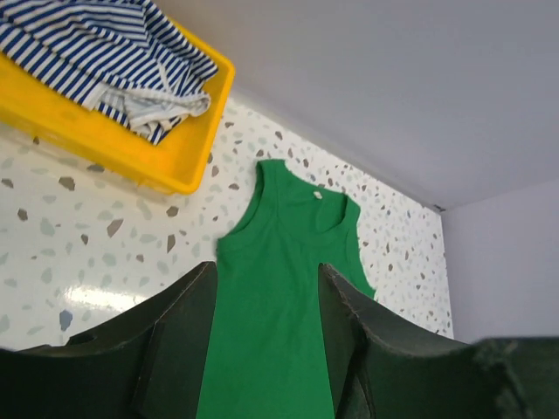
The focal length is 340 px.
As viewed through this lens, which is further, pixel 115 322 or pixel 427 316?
pixel 427 316

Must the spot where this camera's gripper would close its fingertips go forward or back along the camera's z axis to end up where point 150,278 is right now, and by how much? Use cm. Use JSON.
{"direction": "forward", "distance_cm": 28.6}

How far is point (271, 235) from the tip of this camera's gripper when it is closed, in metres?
0.421

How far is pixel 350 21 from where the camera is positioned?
485 mm

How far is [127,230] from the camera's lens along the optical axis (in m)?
0.433

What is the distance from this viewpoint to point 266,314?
1.717ft

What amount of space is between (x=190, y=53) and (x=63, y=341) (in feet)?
1.367

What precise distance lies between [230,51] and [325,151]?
0.937 ft

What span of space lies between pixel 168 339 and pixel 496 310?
96.3cm

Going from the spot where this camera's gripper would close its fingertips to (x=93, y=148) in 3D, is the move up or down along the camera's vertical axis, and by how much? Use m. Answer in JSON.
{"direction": "up", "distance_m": 0.096}

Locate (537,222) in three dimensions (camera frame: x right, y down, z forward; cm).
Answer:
(62.5, 2.4, 83.3)

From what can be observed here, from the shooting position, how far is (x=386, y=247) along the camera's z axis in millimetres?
774

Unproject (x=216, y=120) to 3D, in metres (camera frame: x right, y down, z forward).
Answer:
(-0.100, -0.133, 0.492)

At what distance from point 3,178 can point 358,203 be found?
0.609 meters

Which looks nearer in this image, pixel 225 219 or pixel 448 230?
pixel 225 219

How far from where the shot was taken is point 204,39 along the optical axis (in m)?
0.530

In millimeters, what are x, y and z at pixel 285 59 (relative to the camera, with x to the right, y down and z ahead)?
(0, -250, 555)

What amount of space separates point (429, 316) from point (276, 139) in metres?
0.553

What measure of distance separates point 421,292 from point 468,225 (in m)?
0.294

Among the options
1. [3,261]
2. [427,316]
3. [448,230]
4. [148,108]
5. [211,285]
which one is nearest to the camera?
[211,285]

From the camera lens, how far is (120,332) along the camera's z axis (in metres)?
0.074

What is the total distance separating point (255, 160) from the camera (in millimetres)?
600

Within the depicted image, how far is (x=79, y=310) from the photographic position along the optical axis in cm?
37.7

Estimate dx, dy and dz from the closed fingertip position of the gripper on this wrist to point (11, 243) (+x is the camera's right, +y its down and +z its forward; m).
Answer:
(-0.281, 0.008, 0.208)

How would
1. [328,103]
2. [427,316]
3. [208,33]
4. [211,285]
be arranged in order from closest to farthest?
[211,285], [208,33], [328,103], [427,316]

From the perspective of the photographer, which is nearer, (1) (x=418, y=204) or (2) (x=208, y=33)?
(2) (x=208, y=33)

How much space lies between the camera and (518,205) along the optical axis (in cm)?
88.0
